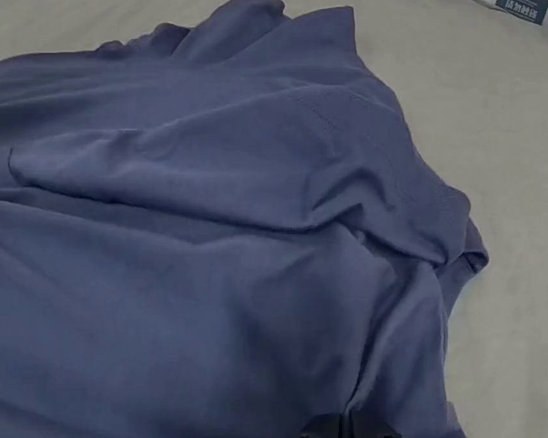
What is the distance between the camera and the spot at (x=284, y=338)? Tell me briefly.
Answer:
Maybe 0.135 meters.
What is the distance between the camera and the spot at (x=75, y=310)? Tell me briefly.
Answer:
Maybe 0.138 meters.
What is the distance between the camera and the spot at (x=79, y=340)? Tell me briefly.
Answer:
Maybe 0.130 meters.
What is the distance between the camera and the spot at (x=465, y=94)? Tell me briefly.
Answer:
Maybe 0.298 meters.
